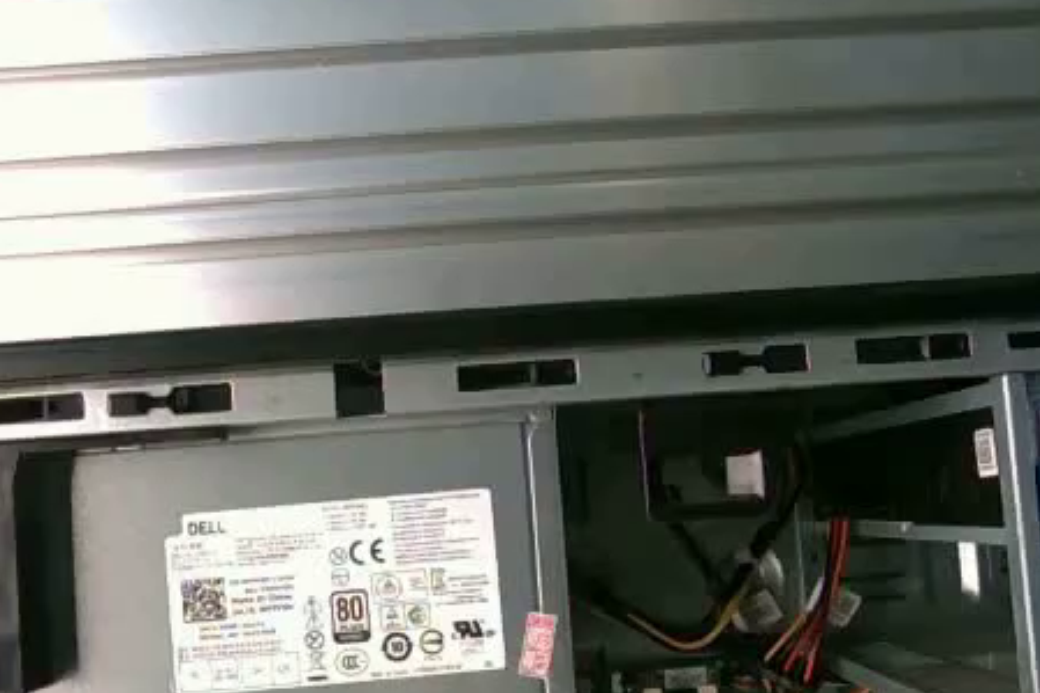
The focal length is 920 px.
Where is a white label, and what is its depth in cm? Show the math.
Position in the image: (374, 587)
Opposite edges: (172, 606), (497, 579)
Apparent span = √((497 − 172)² + (606 − 579)²) = 326 px
Real span ≈ 7.6 cm
Distance = focal length × real span / apparent span = 920 × 7.6 / 326 = 21.4 cm
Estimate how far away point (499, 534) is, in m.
0.216
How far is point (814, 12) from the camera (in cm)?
38.8
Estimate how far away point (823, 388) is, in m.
0.213
